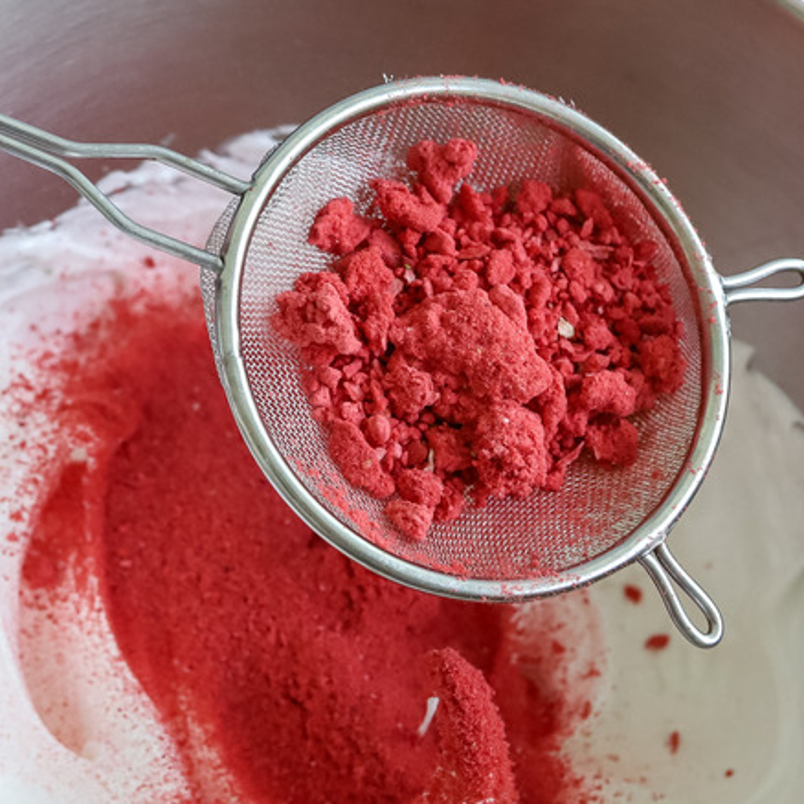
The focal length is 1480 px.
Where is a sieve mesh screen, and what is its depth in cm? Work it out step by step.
Position in the image: (281, 364)
Opposite edges: (325, 136), (604, 551)
Apparent size = √((604 - 325)² + (551 - 136)²) = 500 px
Real size ≈ 7.9 cm
Distance from the camera = focal length × real size / apparent size = 1480 × 7.9 / 500 = 23.4 cm
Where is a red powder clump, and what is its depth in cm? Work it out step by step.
Position in the image: (478, 335)
Opposite edges: (287, 338), (680, 323)
Apparent size = √((680 - 287)² + (338 - 323)²) = 393 px
Real size ≈ 5.9 cm
Distance from the camera = focal length × real size / apparent size = 1480 × 5.9 / 393 = 22.2 cm
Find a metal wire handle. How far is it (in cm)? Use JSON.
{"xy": [76, 177], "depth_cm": 20.3}
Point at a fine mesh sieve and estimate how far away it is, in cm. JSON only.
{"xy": [272, 364], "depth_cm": 22.8}
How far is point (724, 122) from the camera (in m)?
0.259
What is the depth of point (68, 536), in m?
0.261
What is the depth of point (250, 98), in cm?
27.0
